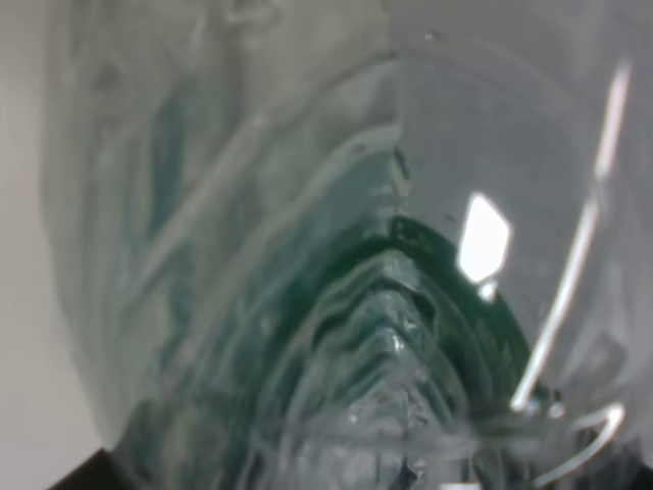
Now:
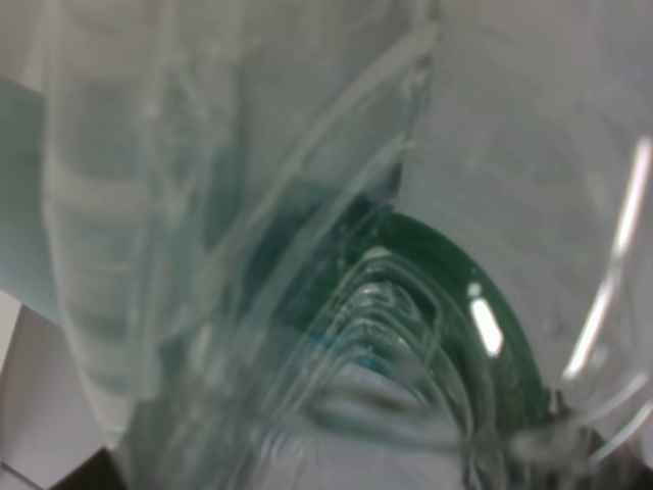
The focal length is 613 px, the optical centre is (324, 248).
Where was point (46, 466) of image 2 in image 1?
out of view
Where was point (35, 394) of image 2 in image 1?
out of view
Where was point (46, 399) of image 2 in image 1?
out of view
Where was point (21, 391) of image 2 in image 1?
out of view
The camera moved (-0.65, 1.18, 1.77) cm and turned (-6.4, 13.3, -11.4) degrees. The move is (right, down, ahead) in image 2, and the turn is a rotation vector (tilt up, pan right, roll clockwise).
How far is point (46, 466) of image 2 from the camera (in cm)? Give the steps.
Same point in image 1: out of view, so can't triangulate
Depth ≈ 36.2 cm
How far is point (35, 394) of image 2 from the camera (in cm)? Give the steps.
Same point in image 1: out of view, so can't triangulate
Depth ≈ 31.7 cm
